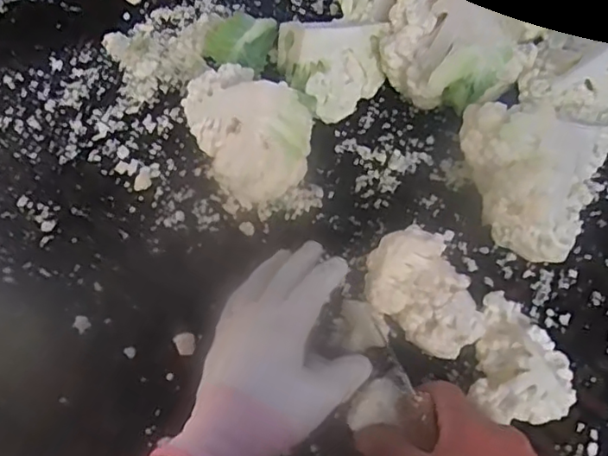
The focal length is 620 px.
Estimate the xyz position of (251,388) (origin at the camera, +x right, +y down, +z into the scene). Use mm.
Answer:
(-31, 94, 365)

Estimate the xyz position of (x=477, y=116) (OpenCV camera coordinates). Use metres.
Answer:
(0.127, -0.082, 0.456)

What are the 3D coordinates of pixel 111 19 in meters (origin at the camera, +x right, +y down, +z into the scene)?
(-0.210, -0.228, 0.677)

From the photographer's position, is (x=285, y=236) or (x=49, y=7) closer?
(x=285, y=236)

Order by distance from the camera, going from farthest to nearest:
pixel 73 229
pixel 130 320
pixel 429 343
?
pixel 73 229, pixel 130 320, pixel 429 343

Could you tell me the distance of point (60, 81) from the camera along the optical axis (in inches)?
24.94

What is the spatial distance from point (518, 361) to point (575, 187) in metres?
0.142

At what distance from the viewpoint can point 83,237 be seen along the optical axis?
1.724ft

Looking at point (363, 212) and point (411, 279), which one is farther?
point (363, 212)

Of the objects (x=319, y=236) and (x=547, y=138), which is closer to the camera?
(x=547, y=138)

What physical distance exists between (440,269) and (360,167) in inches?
5.64

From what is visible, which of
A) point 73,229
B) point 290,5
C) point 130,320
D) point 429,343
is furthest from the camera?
point 290,5

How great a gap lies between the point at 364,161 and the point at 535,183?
160mm

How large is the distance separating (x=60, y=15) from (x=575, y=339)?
617 millimetres

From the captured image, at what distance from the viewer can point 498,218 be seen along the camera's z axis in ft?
1.470

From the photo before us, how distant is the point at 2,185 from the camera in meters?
0.565

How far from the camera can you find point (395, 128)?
1.844 ft

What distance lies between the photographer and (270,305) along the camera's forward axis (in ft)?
1.324

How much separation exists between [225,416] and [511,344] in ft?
0.647

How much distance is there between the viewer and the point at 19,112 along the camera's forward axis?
61.6 centimetres

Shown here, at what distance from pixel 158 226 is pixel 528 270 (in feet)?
0.988

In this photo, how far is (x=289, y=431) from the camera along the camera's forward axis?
0.359 meters

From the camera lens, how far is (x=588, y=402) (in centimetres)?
42.9
